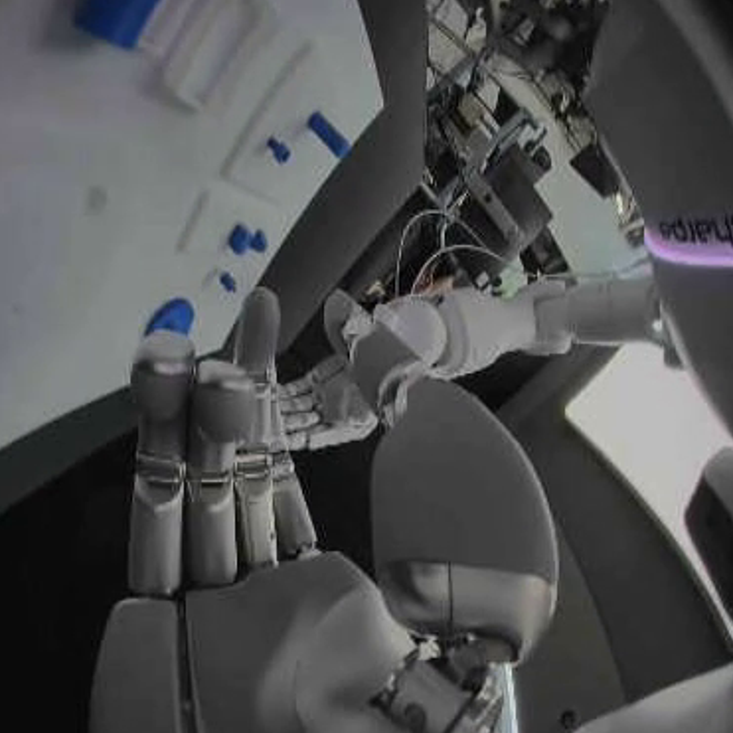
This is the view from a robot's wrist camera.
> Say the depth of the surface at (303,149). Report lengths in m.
around 0.236 meters
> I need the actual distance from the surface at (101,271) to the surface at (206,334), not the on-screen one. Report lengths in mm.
around 215 millimeters
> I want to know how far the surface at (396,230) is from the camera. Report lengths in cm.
around 140.1 centimeters
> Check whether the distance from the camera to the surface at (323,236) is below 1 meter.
yes
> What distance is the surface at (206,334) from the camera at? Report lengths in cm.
around 33.7 centimeters
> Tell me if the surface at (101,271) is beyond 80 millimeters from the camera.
yes
